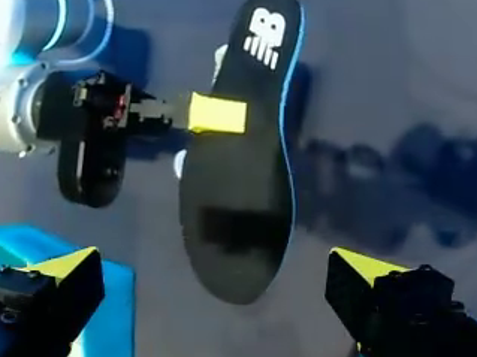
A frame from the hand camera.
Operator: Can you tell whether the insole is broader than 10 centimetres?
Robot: Nope.
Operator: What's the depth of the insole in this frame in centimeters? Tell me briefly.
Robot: The insole sits about 22.5 centimetres away.
